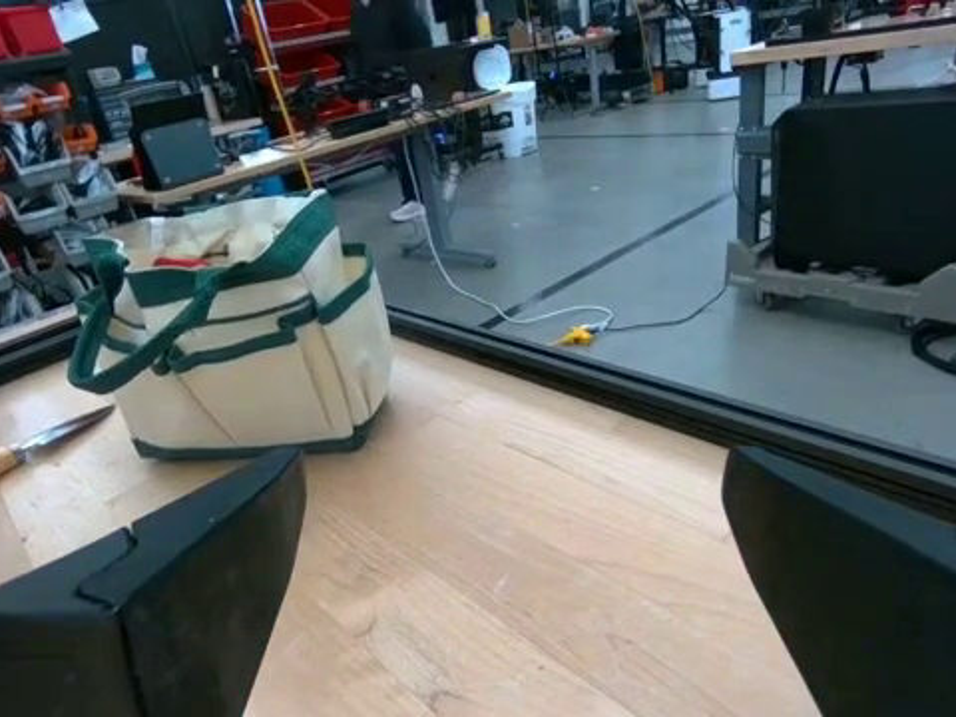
From the wrist camera view, how far is the bag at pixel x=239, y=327 from the fingertips?
[a] 19.5 in [b] 10.7 in [c] 5.9 in

b

